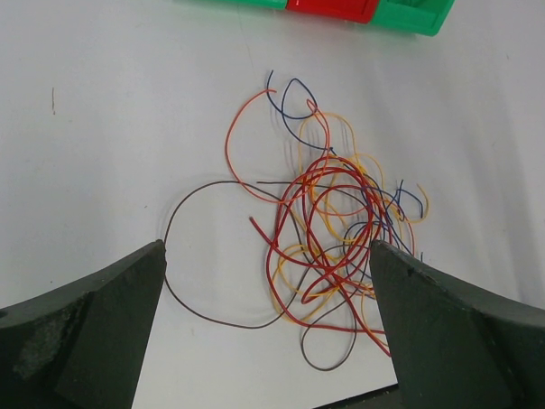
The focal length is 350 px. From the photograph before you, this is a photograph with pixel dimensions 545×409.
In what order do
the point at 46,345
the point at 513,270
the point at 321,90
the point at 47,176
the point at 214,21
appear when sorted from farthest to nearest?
the point at 513,270
the point at 321,90
the point at 214,21
the point at 47,176
the point at 46,345

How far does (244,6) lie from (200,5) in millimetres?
54

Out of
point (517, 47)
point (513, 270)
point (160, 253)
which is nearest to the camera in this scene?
point (160, 253)

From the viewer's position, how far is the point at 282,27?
426 millimetres

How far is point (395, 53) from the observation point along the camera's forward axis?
49.8 centimetres

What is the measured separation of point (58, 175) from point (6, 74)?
0.097 m

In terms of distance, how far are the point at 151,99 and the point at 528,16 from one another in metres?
0.720

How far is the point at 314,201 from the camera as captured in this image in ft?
1.307

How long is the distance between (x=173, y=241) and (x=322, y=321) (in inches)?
7.15

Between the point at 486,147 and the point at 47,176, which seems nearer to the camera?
the point at 47,176

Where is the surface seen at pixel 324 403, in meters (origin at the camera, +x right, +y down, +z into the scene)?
(0.055, 0.209, 0.370)

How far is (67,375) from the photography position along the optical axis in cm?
7.7

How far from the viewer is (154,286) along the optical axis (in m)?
0.134

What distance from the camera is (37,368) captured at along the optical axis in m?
0.067

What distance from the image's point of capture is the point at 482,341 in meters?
0.071

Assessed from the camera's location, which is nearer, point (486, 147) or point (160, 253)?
point (160, 253)

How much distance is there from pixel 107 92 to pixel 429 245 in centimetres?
41.9

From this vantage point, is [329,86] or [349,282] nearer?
[349,282]

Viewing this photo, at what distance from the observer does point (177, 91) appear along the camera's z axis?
359 mm

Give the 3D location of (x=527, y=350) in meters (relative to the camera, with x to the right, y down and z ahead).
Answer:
(0.042, 0.024, 0.058)

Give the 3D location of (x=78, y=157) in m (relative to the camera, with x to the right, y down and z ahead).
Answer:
(-0.174, -0.042, 0.312)

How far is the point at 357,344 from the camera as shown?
1.302ft

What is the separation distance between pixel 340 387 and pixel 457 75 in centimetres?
48.2
